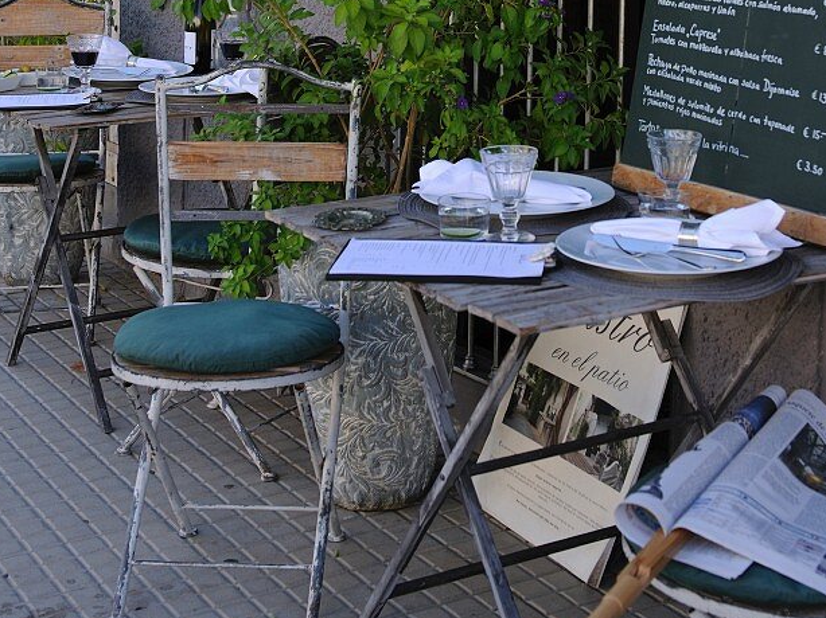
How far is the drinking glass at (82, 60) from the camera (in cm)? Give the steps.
Opposite edges: (84, 33), (84, 88)
Real size ≈ 18.7 cm
Size in pixels = 88 − 33 = 55 px
Focal length ≈ 1530 px
Depth = focal length × real size ÷ size in pixels = 1530 × 18.7 ÷ 55 = 520.2 cm
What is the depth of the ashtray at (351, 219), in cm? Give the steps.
Opposite edges: (315, 218), (389, 218)
Real size ≈ 15.7 cm
Size in pixels = 389 − 315 = 74 px
Depth = focal length × real size ÷ size in pixels = 1530 × 15.7 ÷ 74 = 324.6 cm
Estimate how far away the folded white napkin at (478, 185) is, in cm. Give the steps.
Opposite edges: (412, 189), (592, 195)
Real size ≈ 38.8 cm
Size in pixels = √((592 − 412)² + (195 − 189)²) = 180 px
Depth = focal length × real size ÷ size in pixels = 1530 × 38.8 ÷ 180 = 329.8 cm
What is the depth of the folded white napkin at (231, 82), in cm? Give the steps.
Opposite edges: (207, 85), (260, 89)
Real size ≈ 16.6 cm
Size in pixels = √((260 − 207)² + (89 − 85)²) = 53 px
Depth = focal length × real size ÷ size in pixels = 1530 × 16.6 ÷ 53 = 479.2 cm
